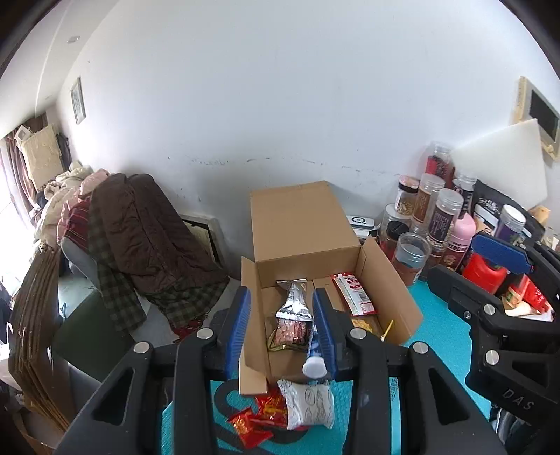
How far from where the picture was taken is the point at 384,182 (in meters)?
0.521

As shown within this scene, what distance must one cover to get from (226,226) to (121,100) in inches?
35.07

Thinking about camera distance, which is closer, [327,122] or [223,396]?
[223,396]

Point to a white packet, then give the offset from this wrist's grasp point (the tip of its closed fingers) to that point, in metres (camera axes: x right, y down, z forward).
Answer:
[308, 403], offset (0.040, 0.192, 0.097)

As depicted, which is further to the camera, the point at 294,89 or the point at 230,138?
the point at 230,138

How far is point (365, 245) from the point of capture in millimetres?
428

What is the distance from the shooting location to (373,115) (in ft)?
1.407

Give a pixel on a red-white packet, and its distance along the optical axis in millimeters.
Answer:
(354, 294), 422 millimeters

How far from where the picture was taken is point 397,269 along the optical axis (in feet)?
1.376

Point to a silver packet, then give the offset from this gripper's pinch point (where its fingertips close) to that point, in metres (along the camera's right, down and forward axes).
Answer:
[294, 305], offset (0.028, 0.089, 0.246)

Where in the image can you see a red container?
[487,273]

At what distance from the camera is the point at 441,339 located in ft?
1.036

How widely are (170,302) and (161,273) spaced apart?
11.7 cm

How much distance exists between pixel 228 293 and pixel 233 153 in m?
0.526

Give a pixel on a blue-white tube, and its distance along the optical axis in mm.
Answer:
(315,354), 251 mm

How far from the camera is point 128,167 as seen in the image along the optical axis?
993 mm

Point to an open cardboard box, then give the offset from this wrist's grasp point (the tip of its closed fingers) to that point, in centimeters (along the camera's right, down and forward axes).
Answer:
[385, 280], offset (19.3, 4.5, 22.1)

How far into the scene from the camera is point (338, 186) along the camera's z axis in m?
0.592

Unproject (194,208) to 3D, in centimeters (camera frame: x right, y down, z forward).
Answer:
(-39.2, -12.9, 93.2)

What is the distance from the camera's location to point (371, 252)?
402mm

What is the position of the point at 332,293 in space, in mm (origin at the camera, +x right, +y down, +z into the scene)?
(116, 123, 448)

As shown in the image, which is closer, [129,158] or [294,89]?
[294,89]

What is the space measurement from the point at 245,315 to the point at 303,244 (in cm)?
35.9
